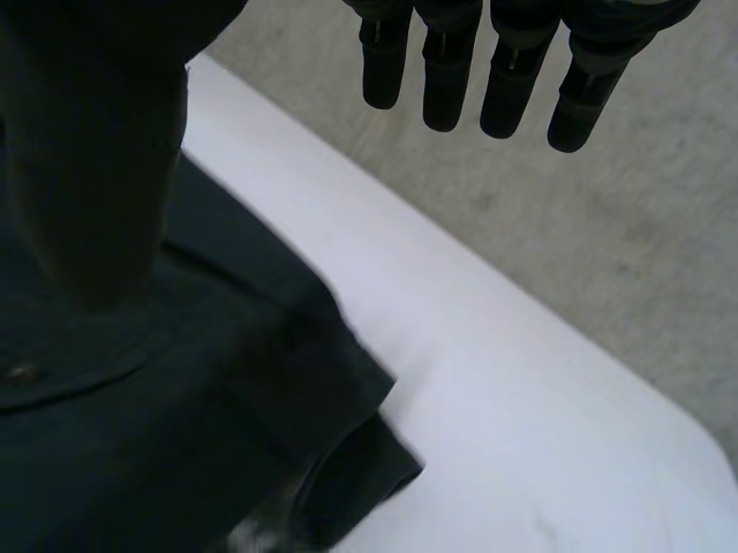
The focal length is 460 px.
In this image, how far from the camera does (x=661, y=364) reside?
0.614m

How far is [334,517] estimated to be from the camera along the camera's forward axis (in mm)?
240

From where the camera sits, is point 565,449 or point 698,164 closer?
point 565,449

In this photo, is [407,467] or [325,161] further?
[325,161]

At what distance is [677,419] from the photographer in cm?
58.0

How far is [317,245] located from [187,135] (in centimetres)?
20.1

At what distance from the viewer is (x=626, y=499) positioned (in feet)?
1.272

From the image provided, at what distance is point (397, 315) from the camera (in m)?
0.429

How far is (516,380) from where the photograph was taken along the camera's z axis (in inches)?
17.57

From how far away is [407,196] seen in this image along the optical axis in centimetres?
70.3

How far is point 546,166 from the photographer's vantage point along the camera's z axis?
60.5 centimetres

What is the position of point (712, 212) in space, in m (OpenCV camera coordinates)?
(0.417, -0.072, 0.540)

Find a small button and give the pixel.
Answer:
[20,372]

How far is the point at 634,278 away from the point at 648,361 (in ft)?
0.399

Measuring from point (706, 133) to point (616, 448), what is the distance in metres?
0.375

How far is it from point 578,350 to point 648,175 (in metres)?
0.236

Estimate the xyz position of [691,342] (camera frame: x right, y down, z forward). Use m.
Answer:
(0.428, 0.092, 0.590)

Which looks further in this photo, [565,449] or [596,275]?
[596,275]
